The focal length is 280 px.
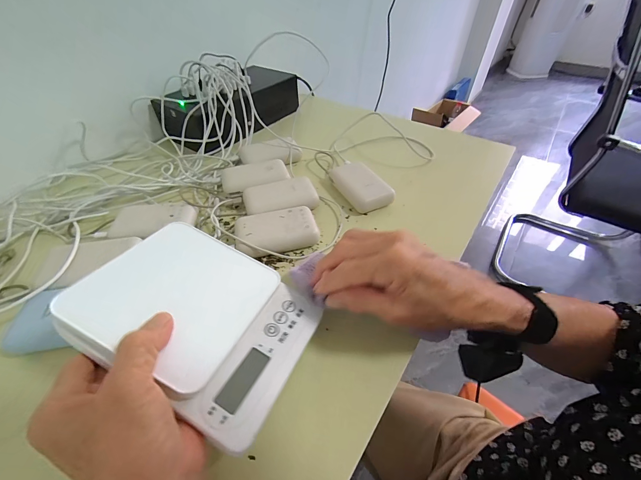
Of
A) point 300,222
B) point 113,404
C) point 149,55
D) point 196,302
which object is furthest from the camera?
point 149,55

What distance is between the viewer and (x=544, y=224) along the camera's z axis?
1.45 m

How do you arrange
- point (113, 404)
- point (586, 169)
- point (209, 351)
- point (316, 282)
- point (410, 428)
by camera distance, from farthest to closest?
point (586, 169), point (410, 428), point (316, 282), point (209, 351), point (113, 404)

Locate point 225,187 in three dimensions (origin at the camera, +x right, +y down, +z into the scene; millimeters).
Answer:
(-146, -80, 438)

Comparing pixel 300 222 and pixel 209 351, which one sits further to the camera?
pixel 300 222

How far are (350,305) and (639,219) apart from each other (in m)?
1.20

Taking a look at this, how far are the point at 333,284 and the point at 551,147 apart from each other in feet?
8.30

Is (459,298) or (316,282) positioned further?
(316,282)

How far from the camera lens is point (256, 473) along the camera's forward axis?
211 millimetres

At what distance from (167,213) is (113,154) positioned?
27.1 cm

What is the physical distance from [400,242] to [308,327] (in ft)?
0.37

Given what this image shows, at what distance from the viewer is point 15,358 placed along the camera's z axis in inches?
10.60

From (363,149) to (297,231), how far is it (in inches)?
11.02

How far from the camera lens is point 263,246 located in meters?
0.34

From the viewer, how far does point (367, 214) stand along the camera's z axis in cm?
40.6

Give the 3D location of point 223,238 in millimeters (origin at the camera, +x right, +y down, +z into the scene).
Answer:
(-126, -2, 368)

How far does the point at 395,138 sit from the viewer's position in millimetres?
565

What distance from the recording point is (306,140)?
2.354 feet

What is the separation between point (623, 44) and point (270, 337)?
1.45 m

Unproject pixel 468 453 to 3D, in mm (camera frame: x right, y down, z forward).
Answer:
(201, 290, 386)

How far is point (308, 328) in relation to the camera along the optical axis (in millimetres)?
255

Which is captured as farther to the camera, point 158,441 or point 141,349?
point 141,349

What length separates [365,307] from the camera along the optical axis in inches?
9.04
